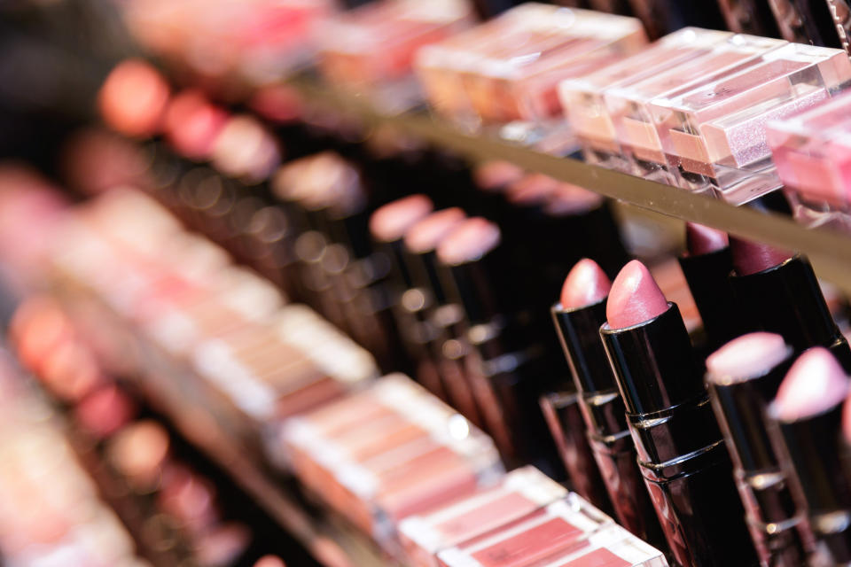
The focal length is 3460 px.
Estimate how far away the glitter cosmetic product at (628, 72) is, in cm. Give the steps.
Opposite edges: (704, 29), (598, 162)
Actual size ≈ 3.2 cm
Size in pixels = √((704 − 598)² + (162 − 29)²) = 170 px
Depth = focal length × actual size / size in pixels = 3460 × 3.2 / 170 = 65.1 cm
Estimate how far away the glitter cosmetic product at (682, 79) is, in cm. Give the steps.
Opposite edges: (763, 38), (639, 175)
Actual size ≈ 3.4 cm
Size in pixels = √((763 − 639)² + (175 − 38)²) = 185 px
Depth = focal length × actual size / size in pixels = 3460 × 3.4 / 185 = 63.6 cm
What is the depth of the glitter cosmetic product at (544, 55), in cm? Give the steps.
Opposite edges: (435, 107), (635, 19)
Actual size ≈ 4.4 cm
Size in pixels = √((635 − 435)² + (107 − 19)²) = 219 px
Depth = focal length × actual size / size in pixels = 3460 × 4.4 / 219 = 69.5 cm
